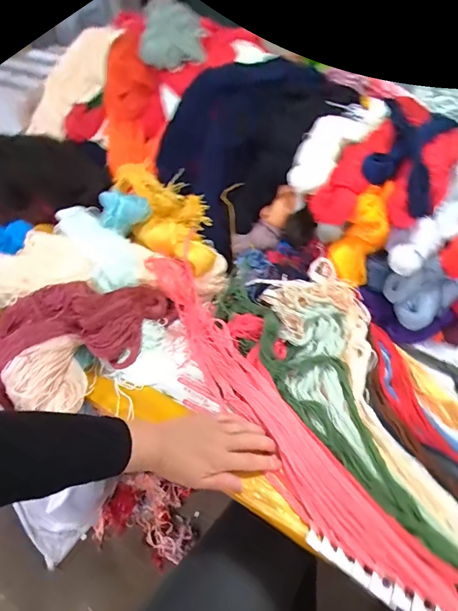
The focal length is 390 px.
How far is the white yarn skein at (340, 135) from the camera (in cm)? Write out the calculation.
Edge pixels: (372, 97), (289, 186)
Physical size ~ 20.7 cm
Size in pixels = sqrt((372 - 289)**2 + (186 - 97)**2) = 122 px
Depth = focal length * physical size / size in pixels = 390 * 20.7 / 122 = 66.2 cm
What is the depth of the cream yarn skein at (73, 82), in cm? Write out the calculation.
Edge pixels: (113, 26), (38, 134)
Physical size ~ 28.5 cm
Size in pixels = sqrt((113 - 38)**2 + (134 - 26)**2) = 131 px
Depth = focal length * physical size / size in pixels = 390 * 28.5 / 131 = 84.8 cm
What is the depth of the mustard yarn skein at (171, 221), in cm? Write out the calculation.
Edge pixels: (119, 167), (203, 276)
Physical size ~ 25.8 cm
Size in pixels = sqrt((203 - 119)**2 + (276 - 167)**2) = 138 px
Depth = focal length * physical size / size in pixels = 390 * 25.8 / 138 = 72.9 cm
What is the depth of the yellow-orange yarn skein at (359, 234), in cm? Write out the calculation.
Edge pixels: (389, 182), (340, 279)
Physical size ~ 17.4 cm
Size in pixels = sqrt((389 - 340)**2 + (279 - 182)**2) = 109 px
Depth = focal length * physical size / size in pixels = 390 * 17.4 / 109 = 62.3 cm
